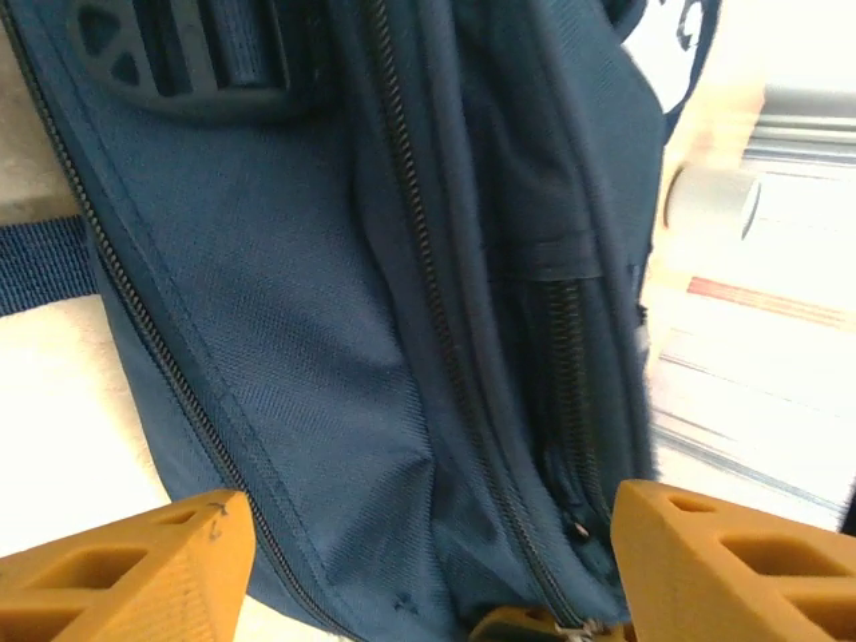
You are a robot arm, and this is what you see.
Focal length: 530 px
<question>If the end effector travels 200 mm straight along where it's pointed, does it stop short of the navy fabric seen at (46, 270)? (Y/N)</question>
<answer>N</answer>
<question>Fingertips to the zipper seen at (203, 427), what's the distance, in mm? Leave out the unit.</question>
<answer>63</answer>
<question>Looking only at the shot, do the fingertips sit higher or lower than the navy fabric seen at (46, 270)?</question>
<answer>lower</answer>
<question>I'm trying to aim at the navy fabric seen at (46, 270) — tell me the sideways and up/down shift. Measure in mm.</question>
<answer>left: 113, up: 19</answer>
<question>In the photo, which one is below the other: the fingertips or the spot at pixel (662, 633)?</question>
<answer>the spot at pixel (662, 633)</answer>
